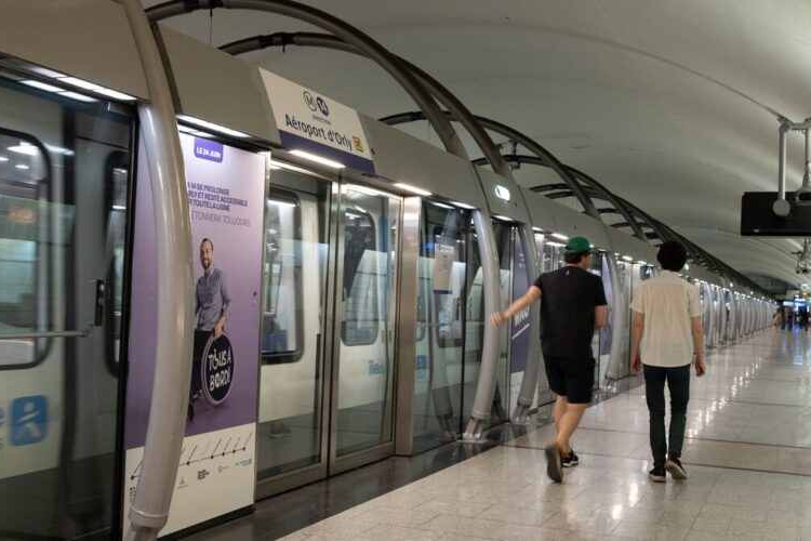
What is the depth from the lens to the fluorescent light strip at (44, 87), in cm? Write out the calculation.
Opposite edges: (20, 80), (63, 91)
Physical span across the line of sight ≈ 20.2 cm
Span in pixels = √((63 - 20)² + (91 - 80)²) = 44 px
Focal length ≈ 820 px
Distance = focal length · physical span / span in pixels = 820 · 20.2 / 44 = 376.5 cm
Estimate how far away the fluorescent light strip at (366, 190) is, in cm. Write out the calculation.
Opposite edges: (344, 185), (388, 195)
Physical span across the line of sight ≈ 38.0 cm
Span in pixels = √((388 - 344)² + (195 - 185)²) = 45 px
Distance = focal length · physical span / span in pixels = 820 · 38.0 / 45 = 692.4 cm
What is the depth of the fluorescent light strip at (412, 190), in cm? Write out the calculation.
Opposite edges: (394, 183), (431, 195)
Physical span across the line of sight ≈ 33.7 cm
Span in pixels = √((431 - 394)² + (195 - 183)²) = 39 px
Distance = focal length · physical span / span in pixels = 820 · 33.7 / 39 = 708.6 cm
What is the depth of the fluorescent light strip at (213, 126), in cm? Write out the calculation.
Opposite edges: (177, 116), (249, 137)
Physical span across the line of sight ≈ 41.4 cm
Span in pixels = √((249 - 177)² + (137 - 116)²) = 75 px
Distance = focal length · physical span / span in pixels = 820 · 41.4 / 75 = 452.6 cm
